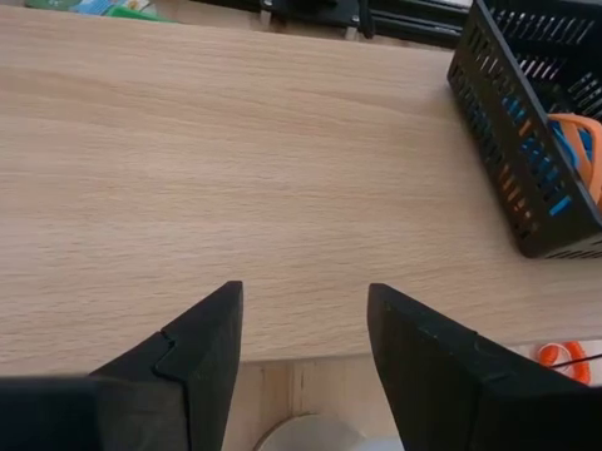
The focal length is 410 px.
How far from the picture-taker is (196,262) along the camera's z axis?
0.170 metres

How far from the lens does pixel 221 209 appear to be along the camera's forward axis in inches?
7.27

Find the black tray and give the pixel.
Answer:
(580, 113)

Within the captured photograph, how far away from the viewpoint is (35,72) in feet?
0.643

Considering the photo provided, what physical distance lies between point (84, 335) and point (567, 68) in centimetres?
31.7

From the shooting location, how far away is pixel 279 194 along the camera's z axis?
0.196 m

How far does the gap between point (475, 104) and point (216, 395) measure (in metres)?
0.218

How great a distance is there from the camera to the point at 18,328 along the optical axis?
0.142 metres

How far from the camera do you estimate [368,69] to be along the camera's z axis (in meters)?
0.256

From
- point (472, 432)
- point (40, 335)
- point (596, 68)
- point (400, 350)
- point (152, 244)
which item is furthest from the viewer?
point (596, 68)

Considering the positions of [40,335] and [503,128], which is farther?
[503,128]

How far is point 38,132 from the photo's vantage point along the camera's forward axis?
18.1 cm

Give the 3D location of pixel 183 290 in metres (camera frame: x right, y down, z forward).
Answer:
(-0.048, 0.026, 0.163)

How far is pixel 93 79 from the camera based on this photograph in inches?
7.98

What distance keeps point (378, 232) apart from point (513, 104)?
0.291ft

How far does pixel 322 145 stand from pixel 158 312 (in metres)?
0.119

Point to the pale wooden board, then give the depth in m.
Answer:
(191, 163), 0.192 m

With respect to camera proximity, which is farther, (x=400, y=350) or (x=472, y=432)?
(x=400, y=350)

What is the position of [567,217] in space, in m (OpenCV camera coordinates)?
(0.110, -0.003, 0.174)
